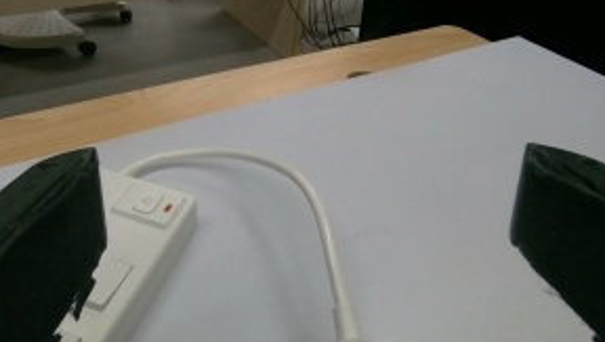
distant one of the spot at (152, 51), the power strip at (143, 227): The spot at (152, 51).
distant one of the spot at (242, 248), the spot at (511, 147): The spot at (511, 147).
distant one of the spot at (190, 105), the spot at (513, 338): The spot at (190, 105).
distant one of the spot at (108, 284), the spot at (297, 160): The spot at (297, 160).
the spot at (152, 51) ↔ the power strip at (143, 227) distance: 65 in.
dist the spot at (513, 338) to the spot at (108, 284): 9 in.
